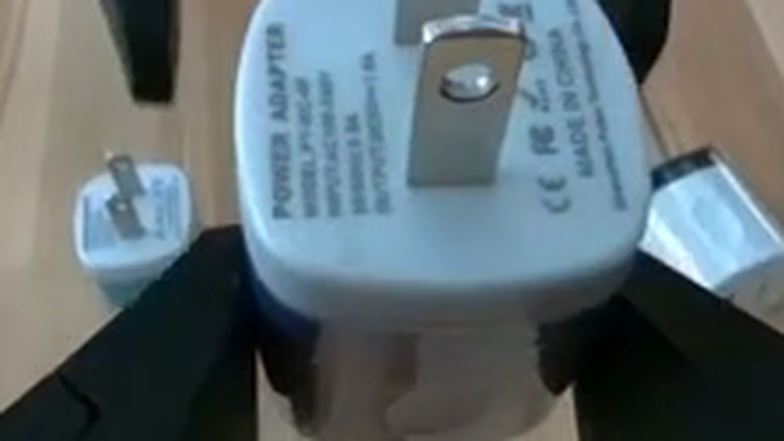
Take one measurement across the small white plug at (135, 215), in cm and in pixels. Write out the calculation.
True size ≈ 3.4 cm
Edges: (84, 267), (181, 170)
Apparent size = √((181 - 84)² + (267 - 170)²) = 137 px
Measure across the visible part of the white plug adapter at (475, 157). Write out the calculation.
True size ≈ 2.9 cm
Edges: (238, 181), (645, 140)
Apparent size = √((645 - 238)² + (181 - 140)²) = 409 px
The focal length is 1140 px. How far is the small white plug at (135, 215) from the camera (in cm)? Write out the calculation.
Depth = focal length × true size / apparent size = 1140 × 3.4 / 137 = 28.3 cm
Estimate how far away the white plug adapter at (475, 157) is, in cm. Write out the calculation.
Depth = focal length × true size / apparent size = 1140 × 2.9 / 409 = 8.1 cm
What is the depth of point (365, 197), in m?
0.077
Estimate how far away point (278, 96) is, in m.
0.082
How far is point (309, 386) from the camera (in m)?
0.091
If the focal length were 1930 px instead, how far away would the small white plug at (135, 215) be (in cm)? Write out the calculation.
Depth = focal length × true size / apparent size = 1930 × 3.4 / 137 = 47.9 cm
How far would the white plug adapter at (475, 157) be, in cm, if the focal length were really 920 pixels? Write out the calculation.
Depth = focal length × true size / apparent size = 920 × 2.9 / 409 = 6.5 cm
